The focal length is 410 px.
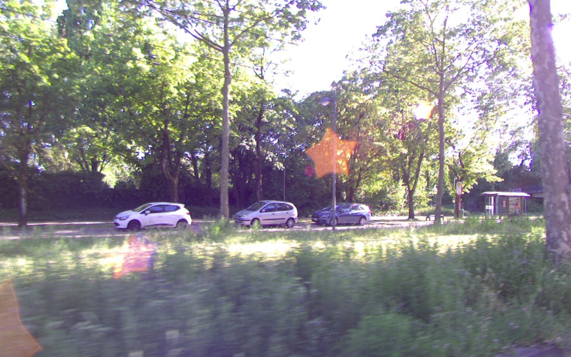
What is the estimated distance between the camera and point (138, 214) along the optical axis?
66.8 feet

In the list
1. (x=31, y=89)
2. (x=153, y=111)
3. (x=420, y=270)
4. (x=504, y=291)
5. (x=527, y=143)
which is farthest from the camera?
(x=527, y=143)

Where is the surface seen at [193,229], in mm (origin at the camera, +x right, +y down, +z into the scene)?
(-3085, 1640, 13338)

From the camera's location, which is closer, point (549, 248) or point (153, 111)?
point (549, 248)

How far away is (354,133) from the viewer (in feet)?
108

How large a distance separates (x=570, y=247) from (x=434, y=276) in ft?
9.26

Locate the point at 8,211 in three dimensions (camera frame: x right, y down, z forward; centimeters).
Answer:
(-1807, 208, 2503)

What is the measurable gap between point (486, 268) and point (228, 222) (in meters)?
9.85

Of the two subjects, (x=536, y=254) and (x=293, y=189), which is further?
(x=293, y=189)

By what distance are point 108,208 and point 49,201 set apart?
4.03m

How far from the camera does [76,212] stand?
2707 centimetres

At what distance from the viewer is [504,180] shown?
246 ft

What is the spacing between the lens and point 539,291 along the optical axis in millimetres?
5242

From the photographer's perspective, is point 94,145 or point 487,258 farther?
point 94,145

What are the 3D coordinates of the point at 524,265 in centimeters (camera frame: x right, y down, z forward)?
(336, 118, 601)

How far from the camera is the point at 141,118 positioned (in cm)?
2220

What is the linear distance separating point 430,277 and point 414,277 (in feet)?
1.07

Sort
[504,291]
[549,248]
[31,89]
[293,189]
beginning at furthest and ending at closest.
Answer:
[293,189] → [31,89] → [549,248] → [504,291]

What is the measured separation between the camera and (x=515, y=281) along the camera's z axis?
19.1ft

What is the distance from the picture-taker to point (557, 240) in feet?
20.9

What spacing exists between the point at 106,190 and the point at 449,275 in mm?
29135

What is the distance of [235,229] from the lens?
44.8ft

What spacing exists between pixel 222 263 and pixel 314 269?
1166 mm
